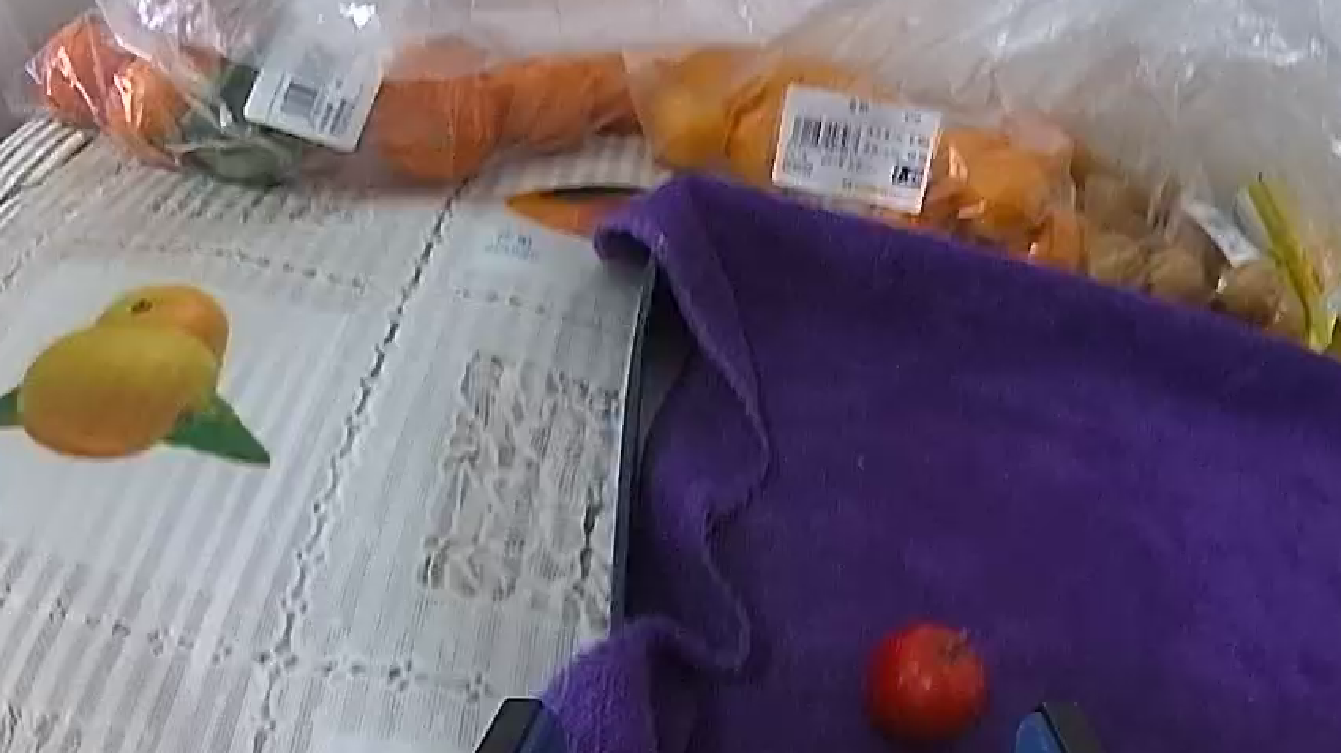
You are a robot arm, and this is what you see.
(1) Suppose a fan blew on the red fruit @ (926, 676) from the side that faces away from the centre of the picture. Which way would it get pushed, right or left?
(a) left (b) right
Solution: a
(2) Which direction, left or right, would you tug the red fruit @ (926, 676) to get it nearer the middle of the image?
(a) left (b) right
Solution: a
